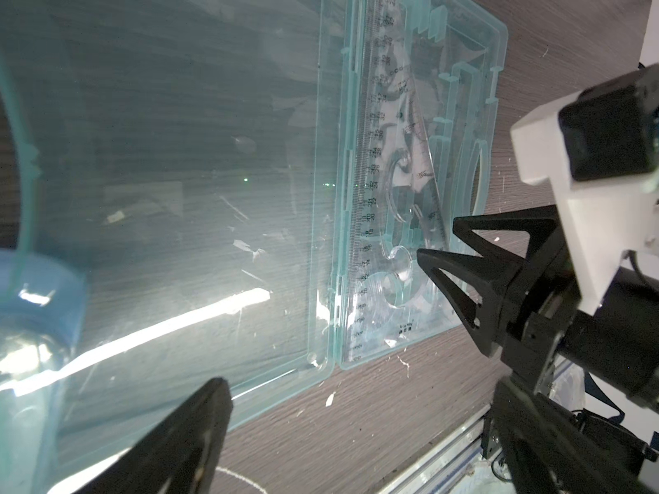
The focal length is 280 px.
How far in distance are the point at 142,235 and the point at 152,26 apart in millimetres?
82

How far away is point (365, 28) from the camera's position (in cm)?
16.5

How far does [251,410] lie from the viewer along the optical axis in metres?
0.183

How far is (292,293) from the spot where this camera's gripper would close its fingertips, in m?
0.091

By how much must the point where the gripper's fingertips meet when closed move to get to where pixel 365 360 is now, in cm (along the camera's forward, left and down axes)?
(13.1, -2.2, 3.8)

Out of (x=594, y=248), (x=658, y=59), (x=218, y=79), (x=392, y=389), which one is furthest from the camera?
(x=658, y=59)

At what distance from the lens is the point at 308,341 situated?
0.635 ft

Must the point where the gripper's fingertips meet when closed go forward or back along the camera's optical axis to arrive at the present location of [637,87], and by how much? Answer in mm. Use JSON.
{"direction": "back", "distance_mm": 17}

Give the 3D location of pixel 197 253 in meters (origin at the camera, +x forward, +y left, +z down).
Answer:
(0.146, 0.066, 0.003)

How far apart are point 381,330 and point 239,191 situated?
153 mm

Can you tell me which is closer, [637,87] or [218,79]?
[637,87]

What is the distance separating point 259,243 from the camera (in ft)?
0.529

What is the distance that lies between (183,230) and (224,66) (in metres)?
0.076

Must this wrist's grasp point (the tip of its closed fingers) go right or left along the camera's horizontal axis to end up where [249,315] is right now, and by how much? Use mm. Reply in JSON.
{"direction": "left", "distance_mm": 55}

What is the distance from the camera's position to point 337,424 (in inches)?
8.86

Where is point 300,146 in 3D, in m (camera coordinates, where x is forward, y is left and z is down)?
(0.161, 0.016, -0.055)

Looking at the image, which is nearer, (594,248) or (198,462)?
(198,462)

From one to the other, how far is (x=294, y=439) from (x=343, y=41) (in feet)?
0.822

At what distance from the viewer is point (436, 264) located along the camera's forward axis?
18.2cm

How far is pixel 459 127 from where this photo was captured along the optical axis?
0.227m

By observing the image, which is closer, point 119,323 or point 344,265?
point 119,323

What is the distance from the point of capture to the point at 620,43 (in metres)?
0.363

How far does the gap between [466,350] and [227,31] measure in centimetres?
34.2

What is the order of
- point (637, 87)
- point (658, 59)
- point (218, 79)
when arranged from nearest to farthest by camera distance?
1. point (637, 87)
2. point (218, 79)
3. point (658, 59)

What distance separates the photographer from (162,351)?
150 mm

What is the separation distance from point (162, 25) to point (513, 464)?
0.646 ft

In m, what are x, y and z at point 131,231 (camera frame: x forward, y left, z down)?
(0.131, 0.087, -0.007)
